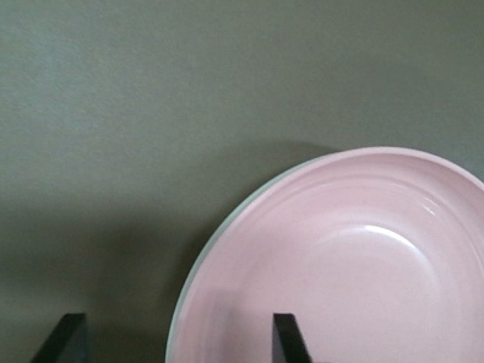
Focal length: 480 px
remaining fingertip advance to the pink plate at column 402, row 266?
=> Something like 81 millimeters.
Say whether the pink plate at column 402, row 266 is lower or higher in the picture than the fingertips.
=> The pink plate at column 402, row 266 is higher in the picture.
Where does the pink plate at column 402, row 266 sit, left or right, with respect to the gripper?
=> Right.
